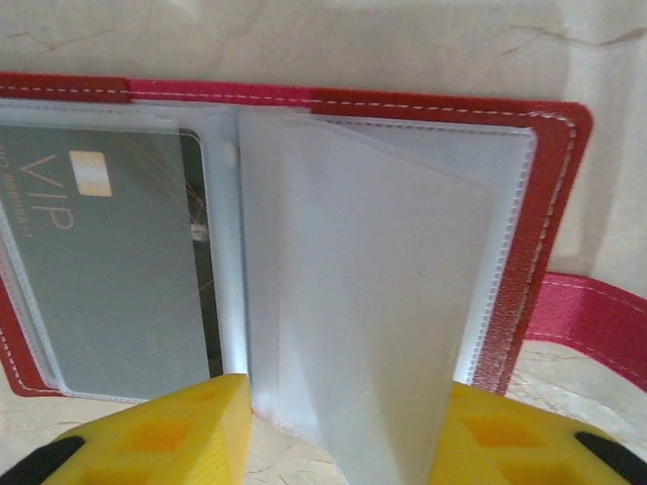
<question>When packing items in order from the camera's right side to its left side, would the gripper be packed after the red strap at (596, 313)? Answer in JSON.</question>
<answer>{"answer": "yes"}</answer>
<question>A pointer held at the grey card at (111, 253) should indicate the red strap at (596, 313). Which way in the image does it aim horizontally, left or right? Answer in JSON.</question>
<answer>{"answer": "right"}</answer>
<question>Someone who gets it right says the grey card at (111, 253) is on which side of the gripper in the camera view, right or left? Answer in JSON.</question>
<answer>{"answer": "left"}</answer>
